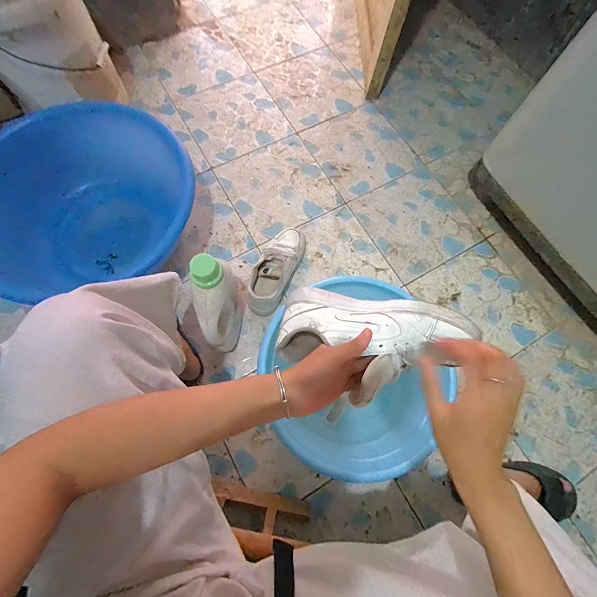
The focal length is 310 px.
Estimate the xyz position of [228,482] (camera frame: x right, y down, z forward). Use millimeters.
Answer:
(-154, 405, 673)

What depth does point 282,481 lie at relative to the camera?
0.694m

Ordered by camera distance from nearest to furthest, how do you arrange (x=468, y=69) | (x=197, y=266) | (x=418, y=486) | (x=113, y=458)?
(x=113, y=458)
(x=197, y=266)
(x=418, y=486)
(x=468, y=69)

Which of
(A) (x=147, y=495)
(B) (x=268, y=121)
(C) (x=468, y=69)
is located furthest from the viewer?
(C) (x=468, y=69)

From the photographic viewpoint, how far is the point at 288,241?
2.694ft

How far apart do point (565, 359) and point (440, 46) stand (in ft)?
3.792

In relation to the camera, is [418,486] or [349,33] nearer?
[418,486]

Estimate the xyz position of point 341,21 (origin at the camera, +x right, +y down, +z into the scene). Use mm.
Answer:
(163, -1051, 1162)

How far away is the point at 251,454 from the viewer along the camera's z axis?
0.704 meters

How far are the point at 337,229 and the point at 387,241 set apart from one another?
0.148 metres

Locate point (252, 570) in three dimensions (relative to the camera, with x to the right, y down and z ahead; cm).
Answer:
(-6.1, 35.8, 40.3)

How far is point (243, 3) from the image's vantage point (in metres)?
1.179

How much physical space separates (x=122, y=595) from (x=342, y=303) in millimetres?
394

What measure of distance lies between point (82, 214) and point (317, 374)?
3.326 feet

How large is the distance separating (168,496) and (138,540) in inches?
1.82

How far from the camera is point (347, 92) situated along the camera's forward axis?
1062 mm

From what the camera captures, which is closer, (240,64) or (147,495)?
(147,495)

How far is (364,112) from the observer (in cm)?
104.0

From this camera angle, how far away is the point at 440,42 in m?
1.137

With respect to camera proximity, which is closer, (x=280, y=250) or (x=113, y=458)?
(x=113, y=458)

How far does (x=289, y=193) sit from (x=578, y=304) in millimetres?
859

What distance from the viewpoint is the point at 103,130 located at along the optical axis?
882mm

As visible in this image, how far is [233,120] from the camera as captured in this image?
1004mm
